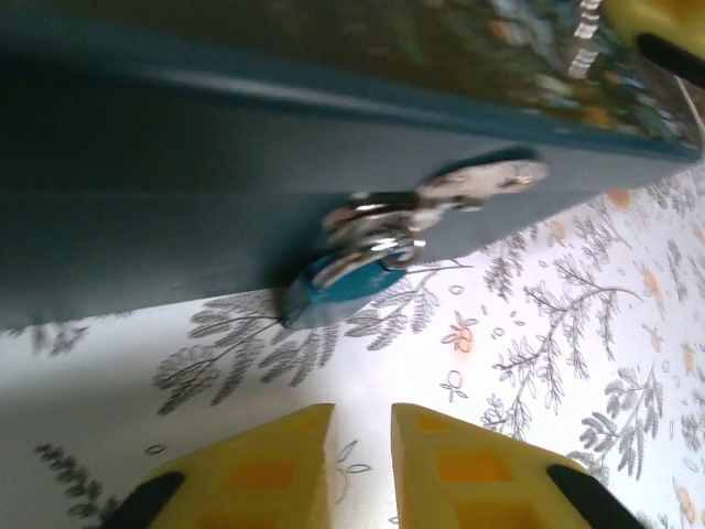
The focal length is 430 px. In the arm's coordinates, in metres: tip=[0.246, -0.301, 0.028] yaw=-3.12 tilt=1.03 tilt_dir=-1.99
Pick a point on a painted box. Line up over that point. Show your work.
Painted box: at (166, 187)
Spot straight below the gripper: (330, 427)
Gap right in the picture ≈ -0.053 m
Gap up in the picture ≈ 0.019 m
Picture right, in the arm's axes = (cos(yaw), sin(yaw)) = (cos(-3.12), sin(-3.12)) = (-1.000, -0.022)
Picture up, in the arm's axes = (-sin(yaw), cos(yaw)) = (0.022, -1.000)
Move = gap right · picture right + gap up · picture up = -0.053 · (-1.000, -0.022) + 0.019 · (0.022, -1.000) = (0.053, -0.018) m
Goal = tip + move = (0.246, -0.301) + (0.053, -0.018) = (0.299, -0.319) m
Length of the move = √(0.053² + (-0.018)²) = 0.056 m
Lined up to begin with (within 0.02 m)? 0.056 ≥ 0.02, so no
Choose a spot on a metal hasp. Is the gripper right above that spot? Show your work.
Metal hasp: at (474, 182)
Spot straight below the gripper: (330, 427)
Gap right in the picture ≈ -0.010 m (measured parallel to the ground, though from here the point appears right of the landing spot)
Gap up in the picture ≈ 0.031 m
Picture right, in the arm's axes = (cos(yaw), sin(yaw)) = (cos(-3.12), sin(-3.12)) = (-1.000, -0.022)
Picture up, in the arm's axes = (-sin(yaw), cos(yaw)) = (0.022, -1.000)
Move = gap right · picture right + gap up · picture up = -0.010 · (-1.000, -0.022) + 0.031 · (0.022, -1.000) = (0.011, -0.031) m
Goal = tip + move = (0.246, -0.301) + (0.011, -0.031) = (0.257, -0.332) m
Length of the move = √(0.011² + (-0.031)²) = 0.033 m
Lined up (within 0.02 m)? 0.033 ≥ 0.02, so no
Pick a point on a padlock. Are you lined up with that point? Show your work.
Padlock: at (339, 282)
Spot straight below the gripper: (330, 427)
Gap right in the picture ≈ -0.014 m (measured parallel to the ground, though from here the point appears right of the landing spot)
Gap up in the picture ≈ 0.025 m
Picture right, in the arm's axes = (cos(yaw), sin(yaw)) = (cos(-3.12), sin(-3.12)) = (-1.000, -0.022)
Picture up, in the arm's axes = (-sin(yaw), cos(yaw)) = (0.022, -1.000)
Move = gap right · picture right + gap up · picture up = -0.014 · (-1.000, -0.022) + 0.025 · (0.022, -1.000) = (0.015, -0.025) m
Goal = tip + move = (0.246, -0.301) + (0.015, -0.025) = (0.261, -0.326) m
Length of the move = √(0.015² + (-0.025)²) = 0.029 m
Lined up (within 0.02 m)? 0.029 ≥ 0.02, so no
